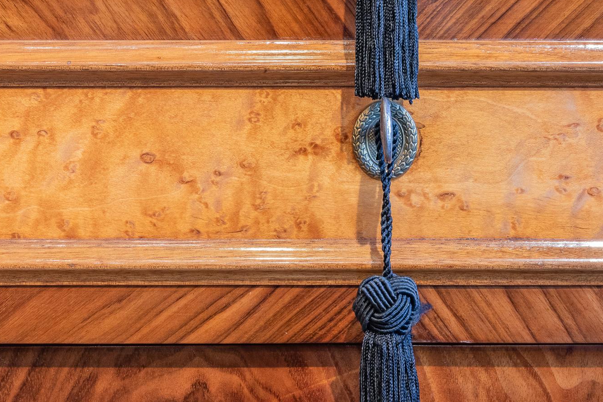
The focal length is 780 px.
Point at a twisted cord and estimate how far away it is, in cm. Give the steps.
Pixel: (386, 204)
Endpoints: (386, 104), (386, 275)
Apparent span = 275 − 104 = 171 px
Real span ≈ 8.3 cm
Distance = focal length × real span ÷ apparent span = 780 × 8.3 ÷ 171 = 37.9 cm
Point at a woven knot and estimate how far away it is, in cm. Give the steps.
Pixel: (388, 305)
Endpoints: (352, 305), (422, 307)
Apparent span = √((422 − 352)² + (307 − 305)²) = 70 px
Real span ≈ 3.3 cm
Distance = focal length × real span ÷ apparent span = 780 × 3.3 ÷ 70 = 36.8 cm
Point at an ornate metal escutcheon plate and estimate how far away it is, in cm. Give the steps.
Pixel: (372, 136)
Endpoints: (380, 104), (394, 177)
Apparent span = √((394 − 380)² + (177 − 104)²) = 74 px
Real span ≈ 3.7 cm
Distance = focal length × real span ÷ apparent span = 780 × 3.7 ÷ 74 = 39.0 cm
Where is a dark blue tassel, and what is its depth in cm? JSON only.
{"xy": [388, 396], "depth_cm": 36.6}
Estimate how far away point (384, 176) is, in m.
0.38
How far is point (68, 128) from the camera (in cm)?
38.8
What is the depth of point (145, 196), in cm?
39.0
